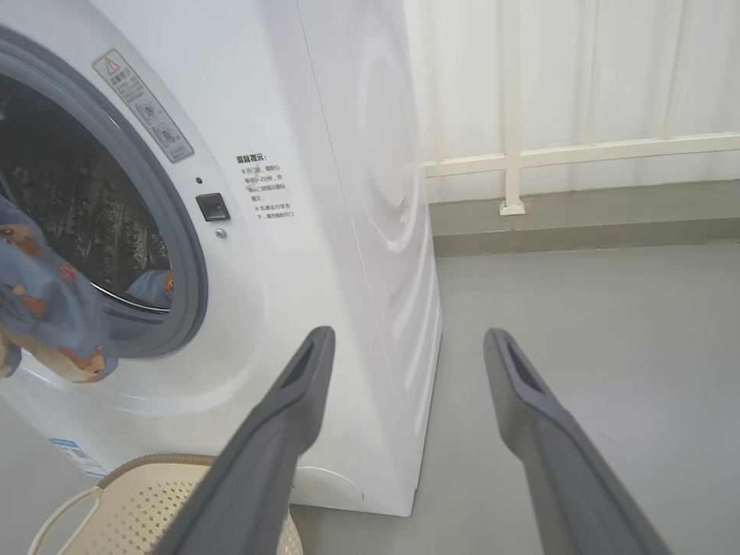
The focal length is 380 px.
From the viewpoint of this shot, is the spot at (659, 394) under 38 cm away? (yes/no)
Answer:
No.
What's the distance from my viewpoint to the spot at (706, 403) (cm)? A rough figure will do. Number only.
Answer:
52
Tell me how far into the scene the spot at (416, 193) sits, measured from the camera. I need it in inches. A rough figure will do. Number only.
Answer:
22
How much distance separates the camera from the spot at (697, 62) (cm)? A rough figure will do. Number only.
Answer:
78
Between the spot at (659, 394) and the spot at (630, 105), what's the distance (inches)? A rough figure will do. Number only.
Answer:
28
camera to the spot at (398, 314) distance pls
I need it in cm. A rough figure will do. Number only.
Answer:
45
